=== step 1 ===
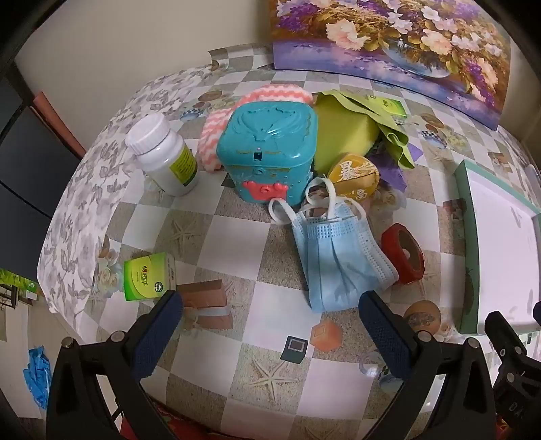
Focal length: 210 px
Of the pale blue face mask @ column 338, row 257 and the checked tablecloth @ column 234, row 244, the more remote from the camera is the checked tablecloth.
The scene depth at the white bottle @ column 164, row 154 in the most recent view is 7.4 inches.
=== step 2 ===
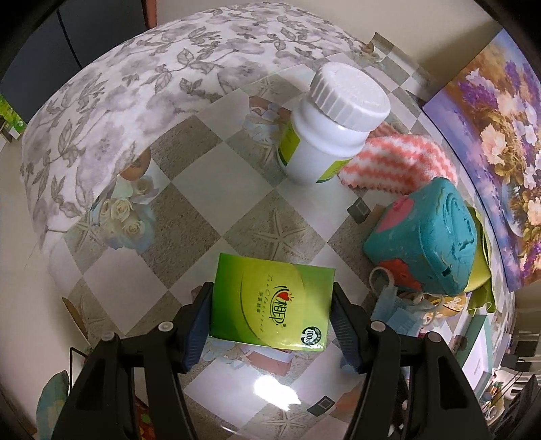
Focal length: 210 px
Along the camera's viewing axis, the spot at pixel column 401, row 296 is 6.8 inches out.
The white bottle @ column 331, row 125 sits 4.3 inches from the camera.
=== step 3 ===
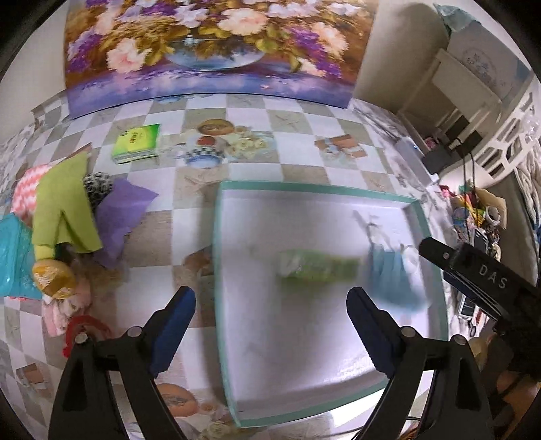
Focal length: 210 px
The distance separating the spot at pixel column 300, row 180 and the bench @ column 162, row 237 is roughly 7.1 inches.
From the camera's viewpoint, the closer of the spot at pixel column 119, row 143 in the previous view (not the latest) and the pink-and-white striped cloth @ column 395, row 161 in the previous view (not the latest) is the spot at pixel column 119, row 143 in the previous view (not the latest).
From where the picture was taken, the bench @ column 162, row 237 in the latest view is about 7.7 inches away.
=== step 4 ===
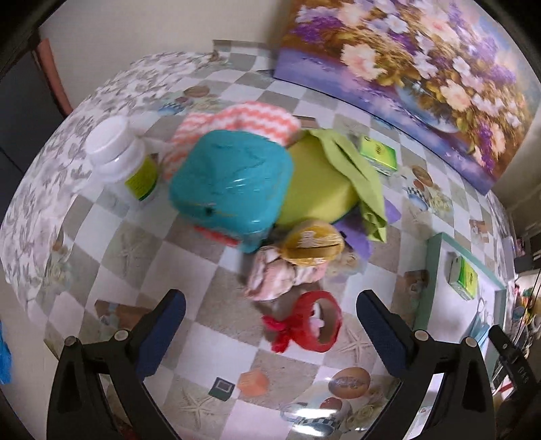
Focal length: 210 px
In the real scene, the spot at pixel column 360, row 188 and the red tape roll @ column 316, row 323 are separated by 4.7 inches, point to point.
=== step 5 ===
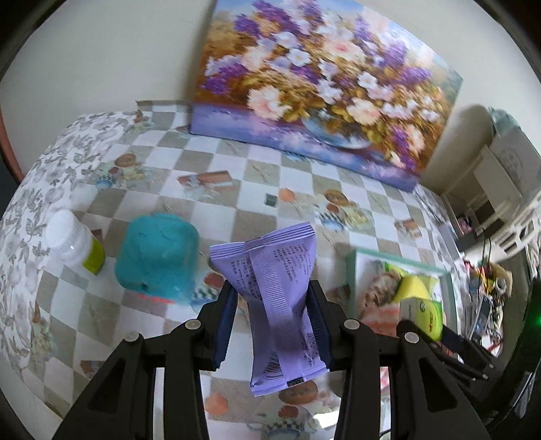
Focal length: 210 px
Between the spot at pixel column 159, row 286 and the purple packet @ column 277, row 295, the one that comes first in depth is the purple packet @ column 277, row 295.
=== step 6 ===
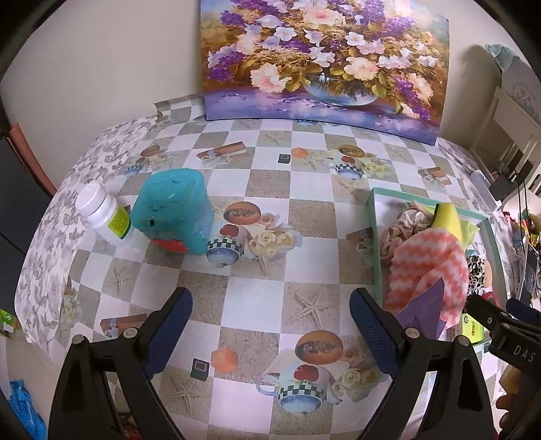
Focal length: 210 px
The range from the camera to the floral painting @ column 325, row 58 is 12.2 inches.
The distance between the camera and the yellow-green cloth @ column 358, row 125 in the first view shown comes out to 6.1 inches.
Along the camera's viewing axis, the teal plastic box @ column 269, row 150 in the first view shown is 5.8 inches out.
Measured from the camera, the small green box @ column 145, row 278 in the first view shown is 7.4 inches away.
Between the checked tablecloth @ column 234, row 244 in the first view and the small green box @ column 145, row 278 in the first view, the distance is 4.1 inches.
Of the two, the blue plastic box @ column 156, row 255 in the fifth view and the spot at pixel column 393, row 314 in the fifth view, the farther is the spot at pixel column 393, row 314 in the fifth view.
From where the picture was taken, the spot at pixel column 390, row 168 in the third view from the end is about 9.9 inches away.
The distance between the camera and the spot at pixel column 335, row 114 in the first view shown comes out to 7.2 inches.
